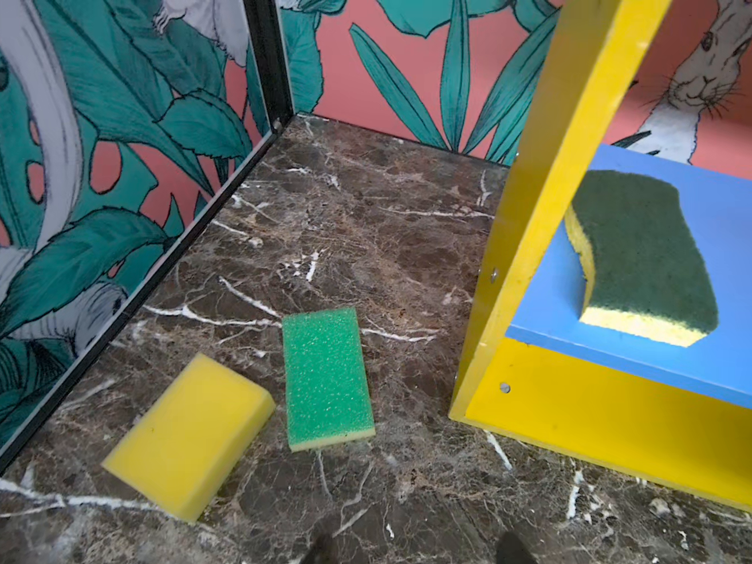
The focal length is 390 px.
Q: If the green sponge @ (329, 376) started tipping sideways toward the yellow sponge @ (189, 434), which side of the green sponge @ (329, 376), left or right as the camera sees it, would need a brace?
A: Left
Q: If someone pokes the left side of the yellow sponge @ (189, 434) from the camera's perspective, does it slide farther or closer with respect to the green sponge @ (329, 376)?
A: Closer
